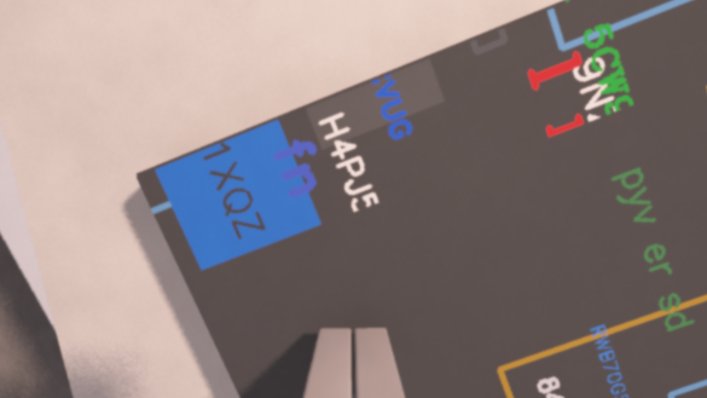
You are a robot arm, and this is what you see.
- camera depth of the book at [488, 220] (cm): 16.4
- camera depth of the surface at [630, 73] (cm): 15.6
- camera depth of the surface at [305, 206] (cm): 16.4
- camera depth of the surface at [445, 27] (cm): 18.1
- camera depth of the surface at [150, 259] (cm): 19.6
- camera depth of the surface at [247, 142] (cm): 16.0
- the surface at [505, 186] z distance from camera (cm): 16.2
